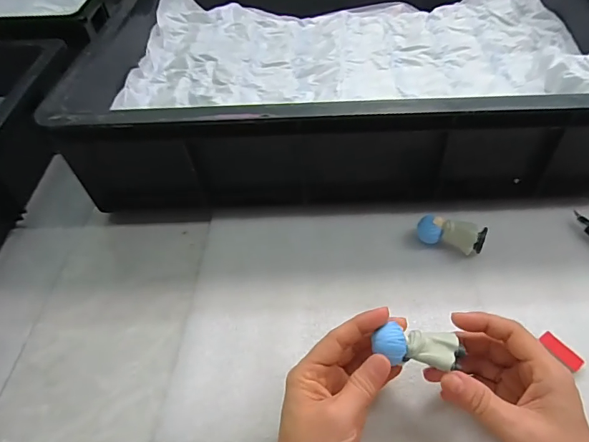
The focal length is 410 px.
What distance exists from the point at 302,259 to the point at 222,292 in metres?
0.08

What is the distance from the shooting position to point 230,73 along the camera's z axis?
1.671 ft

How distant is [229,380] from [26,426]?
15.5 centimetres

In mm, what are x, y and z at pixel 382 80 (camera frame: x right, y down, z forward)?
(105, -166, 480)

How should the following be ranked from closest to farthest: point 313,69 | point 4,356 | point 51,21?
point 4,356, point 313,69, point 51,21

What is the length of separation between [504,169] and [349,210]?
15.9 centimetres

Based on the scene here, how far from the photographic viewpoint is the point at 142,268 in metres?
0.42

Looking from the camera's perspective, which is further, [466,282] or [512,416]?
[466,282]

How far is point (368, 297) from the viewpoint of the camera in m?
0.37

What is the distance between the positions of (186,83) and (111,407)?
357 millimetres

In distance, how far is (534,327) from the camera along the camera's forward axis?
0.33 m

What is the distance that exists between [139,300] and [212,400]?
5.07 inches

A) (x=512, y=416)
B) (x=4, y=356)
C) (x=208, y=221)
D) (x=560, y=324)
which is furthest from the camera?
(x=208, y=221)

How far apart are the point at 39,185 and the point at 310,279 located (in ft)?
1.12

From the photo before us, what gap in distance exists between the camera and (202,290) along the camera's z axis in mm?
390

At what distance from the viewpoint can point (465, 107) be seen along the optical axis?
1.100 feet

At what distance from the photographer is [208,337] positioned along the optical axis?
1.167ft

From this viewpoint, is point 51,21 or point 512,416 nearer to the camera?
point 512,416

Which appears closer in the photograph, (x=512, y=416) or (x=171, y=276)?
(x=512, y=416)

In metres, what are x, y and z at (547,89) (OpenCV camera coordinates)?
(0.269, -0.140, 0.415)

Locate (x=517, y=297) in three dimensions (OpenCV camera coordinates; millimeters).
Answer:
(201, 69, 348)

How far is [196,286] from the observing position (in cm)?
39.3

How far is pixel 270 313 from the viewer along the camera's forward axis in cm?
36.5
